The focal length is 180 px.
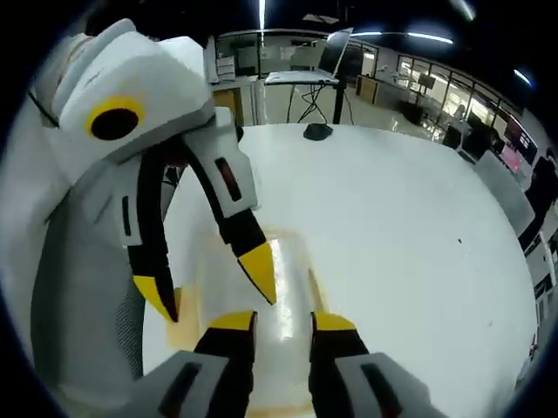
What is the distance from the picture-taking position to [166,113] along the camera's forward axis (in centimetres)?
6.4

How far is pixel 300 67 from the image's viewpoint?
4184 mm

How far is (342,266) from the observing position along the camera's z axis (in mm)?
239

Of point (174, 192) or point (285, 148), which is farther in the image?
point (285, 148)

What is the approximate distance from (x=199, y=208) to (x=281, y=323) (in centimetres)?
23.5

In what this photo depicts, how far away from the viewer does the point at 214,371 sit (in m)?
0.048

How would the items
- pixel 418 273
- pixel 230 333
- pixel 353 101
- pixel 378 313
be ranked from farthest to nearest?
pixel 353 101 → pixel 418 273 → pixel 378 313 → pixel 230 333

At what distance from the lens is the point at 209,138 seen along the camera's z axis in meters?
0.094

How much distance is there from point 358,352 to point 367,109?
4.536 meters

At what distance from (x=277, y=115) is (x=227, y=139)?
2847 millimetres

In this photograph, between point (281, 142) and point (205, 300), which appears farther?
point (281, 142)

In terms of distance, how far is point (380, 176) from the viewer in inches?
14.56

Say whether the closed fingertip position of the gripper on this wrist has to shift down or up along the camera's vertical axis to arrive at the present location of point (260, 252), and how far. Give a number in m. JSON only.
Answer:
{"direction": "up", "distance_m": 0.037}

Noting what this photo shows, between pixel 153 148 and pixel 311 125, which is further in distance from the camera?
pixel 311 125

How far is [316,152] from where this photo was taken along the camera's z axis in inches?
16.51

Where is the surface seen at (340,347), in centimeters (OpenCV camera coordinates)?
(2.8, 5.7, 6.7)

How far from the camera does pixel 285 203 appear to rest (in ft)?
1.026

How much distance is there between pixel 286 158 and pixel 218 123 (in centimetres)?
32.3

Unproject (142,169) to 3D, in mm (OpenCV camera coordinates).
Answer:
(-91, -35, 93)

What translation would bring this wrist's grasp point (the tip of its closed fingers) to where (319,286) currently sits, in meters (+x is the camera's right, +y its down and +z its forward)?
(0.040, 0.027, 0.095)

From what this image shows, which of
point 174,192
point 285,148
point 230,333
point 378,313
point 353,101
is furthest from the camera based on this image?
point 353,101

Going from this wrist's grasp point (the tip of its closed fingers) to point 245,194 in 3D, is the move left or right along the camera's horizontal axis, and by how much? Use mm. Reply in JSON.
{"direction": "left", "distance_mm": 31}

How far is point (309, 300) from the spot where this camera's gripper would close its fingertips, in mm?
97

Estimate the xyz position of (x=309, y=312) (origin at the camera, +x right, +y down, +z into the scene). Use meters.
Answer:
(0.035, 0.109, 0.202)

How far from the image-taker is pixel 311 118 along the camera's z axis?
96.99 inches

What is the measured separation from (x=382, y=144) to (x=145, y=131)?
0.602m

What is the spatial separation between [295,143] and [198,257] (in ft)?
1.200
